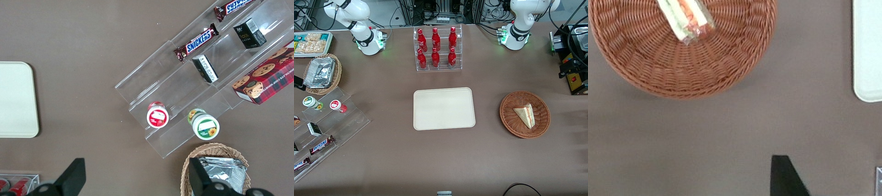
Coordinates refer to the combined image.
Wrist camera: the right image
Is the basket at (621, 43) left or right of the gripper, and by how much? Round it. Left: 11 centimeters.
How far is it, along the gripper's heading, from the fingertips to the basket at (621, 43)? Round it. 43 centimeters.
